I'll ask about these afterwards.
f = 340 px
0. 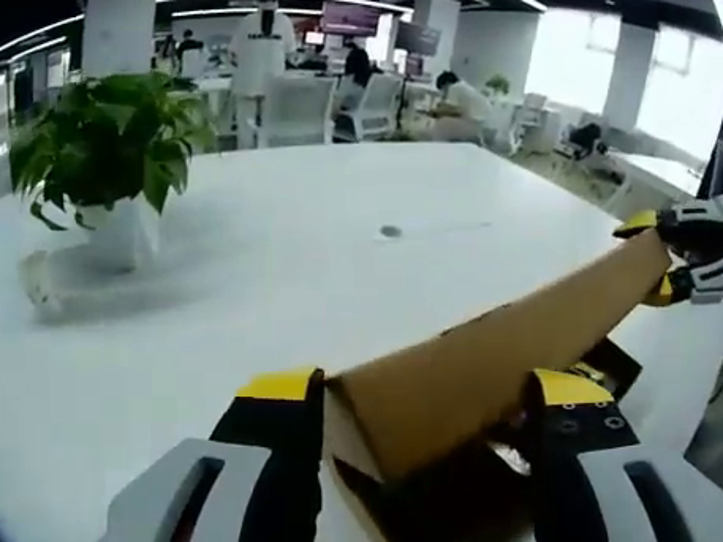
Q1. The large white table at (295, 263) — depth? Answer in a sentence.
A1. From the lens, the large white table at (295, 263) is about 20.7 in away.

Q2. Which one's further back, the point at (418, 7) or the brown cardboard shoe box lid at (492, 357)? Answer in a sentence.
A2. Out of the point at (418, 7) and the brown cardboard shoe box lid at (492, 357), the one further from the camera is the point at (418, 7).

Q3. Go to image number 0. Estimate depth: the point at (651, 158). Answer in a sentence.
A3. The distance between the camera and the point at (651, 158) comes out to 84.0 in.

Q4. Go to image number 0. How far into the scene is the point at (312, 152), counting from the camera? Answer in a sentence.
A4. The range from the camera to the point at (312, 152) is 39.4 in.

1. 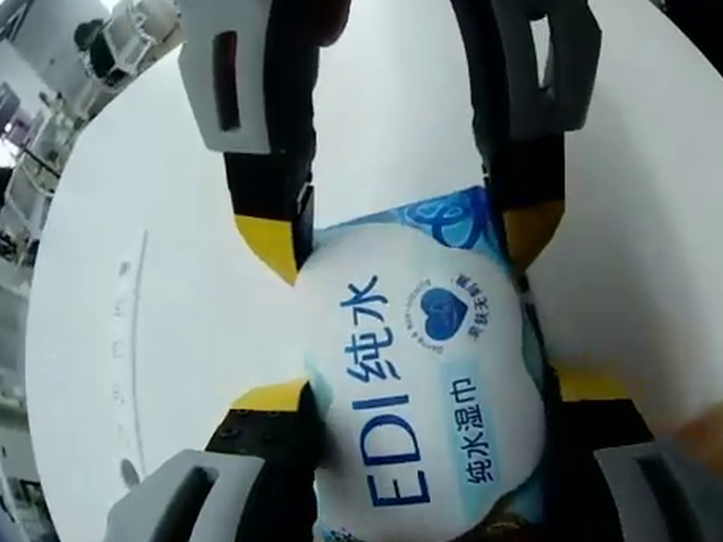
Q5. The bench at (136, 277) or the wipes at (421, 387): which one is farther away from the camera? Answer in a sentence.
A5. Out of the bench at (136, 277) and the wipes at (421, 387), the one further from the camera is the bench.

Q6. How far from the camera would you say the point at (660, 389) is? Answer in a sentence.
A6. The camera sees the point at (660, 389) at a depth of 4.3 in.

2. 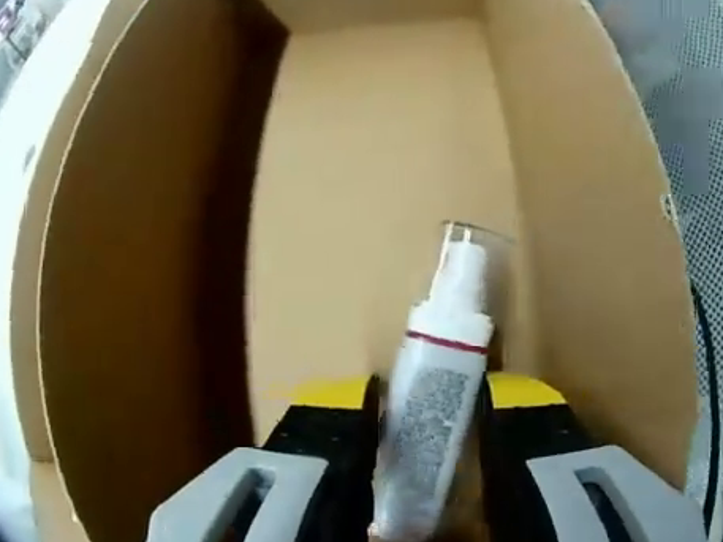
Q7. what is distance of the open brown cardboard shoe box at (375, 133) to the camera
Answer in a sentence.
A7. The distance between the camera and the open brown cardboard shoe box at (375, 133) comes out to 5.7 in.

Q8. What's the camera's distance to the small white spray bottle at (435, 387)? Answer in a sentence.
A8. The camera is separated from the small white spray bottle at (435, 387) by 3.9 in.

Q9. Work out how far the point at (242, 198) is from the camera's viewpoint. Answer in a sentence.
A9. The range from the camera to the point at (242, 198) is 6.0 in.

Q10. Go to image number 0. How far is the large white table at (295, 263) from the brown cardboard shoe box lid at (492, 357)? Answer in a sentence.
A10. In the real scene, the large white table at (295, 263) and the brown cardboard shoe box lid at (492, 357) are separated by 17.3 in, point to point.

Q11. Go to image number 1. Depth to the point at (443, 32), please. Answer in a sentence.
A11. The camera is separated from the point at (443, 32) by 9.0 in.

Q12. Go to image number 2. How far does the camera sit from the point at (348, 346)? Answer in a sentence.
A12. In camera coordinates, the point at (348, 346) has a depth of 5.2 in.

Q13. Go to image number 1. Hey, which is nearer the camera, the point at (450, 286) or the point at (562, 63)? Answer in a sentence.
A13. Comparing how far the point at (450, 286) and the point at (562, 63) are from the camera, the nearer is the point at (562, 63).

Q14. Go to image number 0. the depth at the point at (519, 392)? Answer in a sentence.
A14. Seen from the camera, the point at (519, 392) lies at a depth of 4.4 in.

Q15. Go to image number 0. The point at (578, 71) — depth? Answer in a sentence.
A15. Measured from the camera, the point at (578, 71) is 150.8 in away.

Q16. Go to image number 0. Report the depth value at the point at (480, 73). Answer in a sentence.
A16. The distance from the camera to the point at (480, 73) is 216.0 in.

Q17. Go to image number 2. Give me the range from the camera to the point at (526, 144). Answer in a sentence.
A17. From where the picture was taken, the point at (526, 144) is about 4.5 in away.

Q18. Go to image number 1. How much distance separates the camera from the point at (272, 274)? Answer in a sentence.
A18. The distance from the camera to the point at (272, 274) is 8.4 in.

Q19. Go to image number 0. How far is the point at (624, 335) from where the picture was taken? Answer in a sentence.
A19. In camera coordinates, the point at (624, 335) has a depth of 15.9 in.

